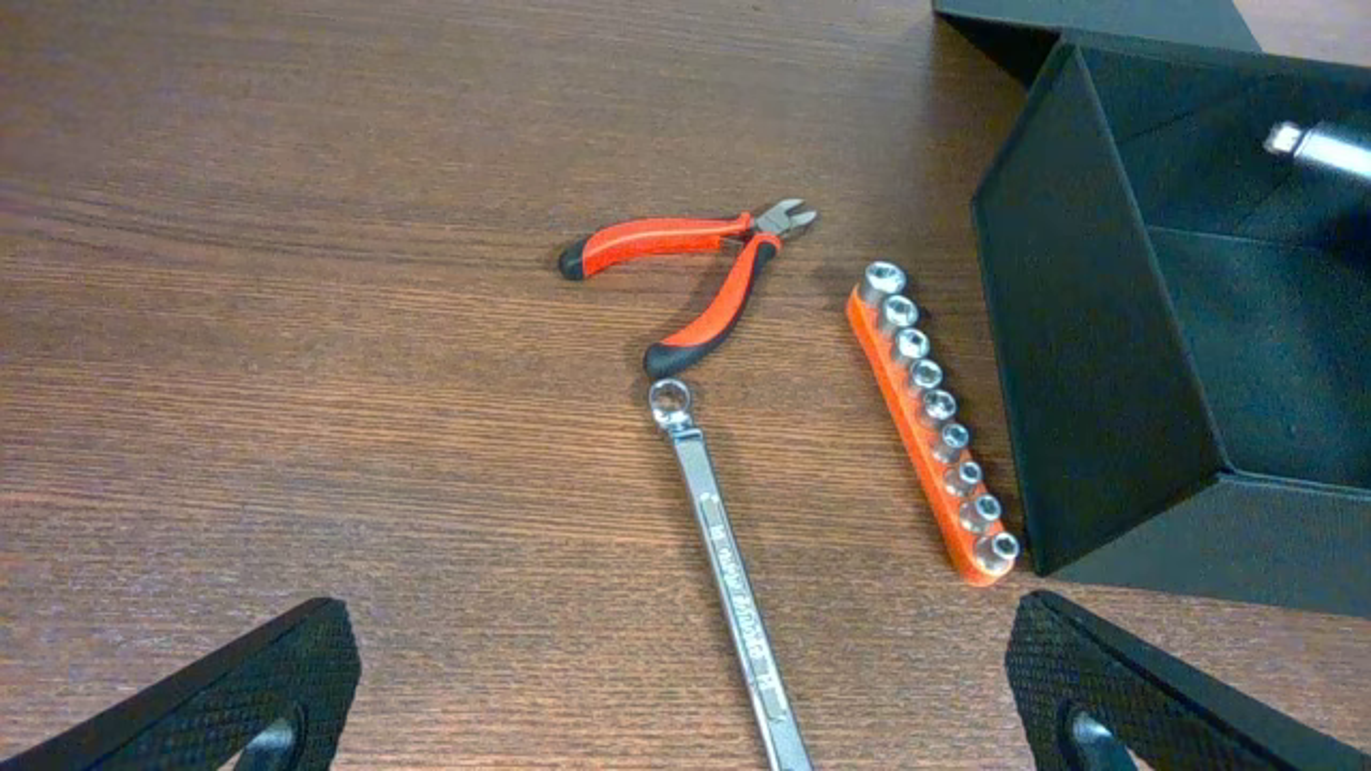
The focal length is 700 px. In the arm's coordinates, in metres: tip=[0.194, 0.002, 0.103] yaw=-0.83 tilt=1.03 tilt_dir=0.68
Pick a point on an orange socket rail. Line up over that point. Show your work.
Orange socket rail: at (892, 378)
Where the gripper would land: (644, 735)
Error right in the image ≈ 0.085 m
Error up in the image ≈ 0.117 m
Image right, in the arm's axes = (cos(yaw), sin(yaw)) = (cos(-0.83), sin(-0.83)) = (0.675, -0.738)
Image up, in the arm's axes = (-sin(yaw), cos(yaw)) = (0.738, 0.675)
Move = error right × image right + error up × image up = 0.085 × (0.675, -0.738) + 0.117 × (0.738, 0.675) = (0.144, 0.016) m
Target = tip + move = (0.194, 0.002) + (0.144, 0.016) = (0.338, 0.018) m
Length of the move = √(0.144² + 0.016²) = 0.145 m
Lined up to begin with (within 0.02 m)? 0.145 ≥ 0.02, so no
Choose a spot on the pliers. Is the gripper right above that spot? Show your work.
Pliers: at (635, 238)
Where the gripper would land: (644, 735)
Error right in the image ≈ -0.011 m
Error up in the image ≈ 0.176 m
Image right, in the arm's axes = (cos(yaw), sin(yaw)) = (cos(-0.83), sin(-0.83)) = (0.675, -0.738)
Image up, in the arm's axes = (-sin(yaw), cos(yaw)) = (0.738, 0.675)
Move = error right × image right + error up × image up = -0.011 × (0.675, -0.738) + 0.176 × (0.738, 0.675) = (0.122, 0.127) m
Target = tip + move = (0.194, 0.002) + (0.122, 0.127) = (0.316, 0.129) m
Length of the move = √(0.122² + 0.127²) = 0.176 m
Lined up (within 0.02 m)? 0.176 ≥ 0.02, so no
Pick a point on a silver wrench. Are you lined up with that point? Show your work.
Silver wrench: at (669, 395)
Where the gripper would land: (644, 735)
Error right in the image ≈ 0.005 m
Error up in the image ≈ 0.109 m
Image right, in the arm's axes = (cos(yaw), sin(yaw)) = (cos(-0.83), sin(-0.83)) = (0.675, -0.738)
Image up, in the arm's axes = (-sin(yaw), cos(yaw)) = (0.738, 0.675)
Move = error right × image right + error up × image up = 0.005 × (0.675, -0.738) + 0.109 × (0.738, 0.675) = (0.084, 0.070) m
Target = tip + move = (0.194, 0.002) + (0.084, 0.070) = (0.278, 0.072) m
Length of the move = √(0.084² + 0.070²) = 0.109 m
Lined up (within 0.02 m)? 0.109 ≥ 0.02, so no
